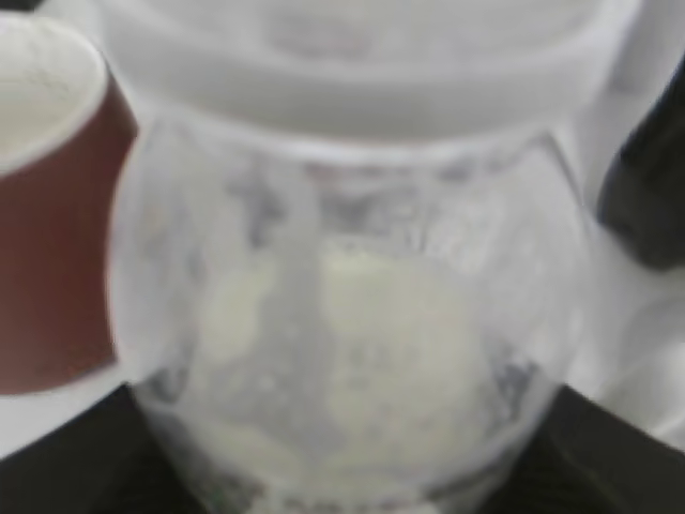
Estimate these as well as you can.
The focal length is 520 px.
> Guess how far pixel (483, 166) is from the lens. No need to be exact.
Pixel (483, 166) appears at a camera distance of 26 centimeters.
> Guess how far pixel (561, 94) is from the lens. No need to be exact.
Pixel (561, 94) appears at a camera distance of 29 centimeters.
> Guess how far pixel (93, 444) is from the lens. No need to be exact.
Pixel (93, 444) appears at a camera distance of 7 centimeters.
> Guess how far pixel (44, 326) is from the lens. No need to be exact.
Pixel (44, 326) appears at a camera distance of 14 centimeters.
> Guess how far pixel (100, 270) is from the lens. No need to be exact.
Pixel (100, 270) appears at a camera distance of 14 centimeters.
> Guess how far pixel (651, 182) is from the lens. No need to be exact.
Pixel (651, 182) appears at a camera distance of 20 centimeters.
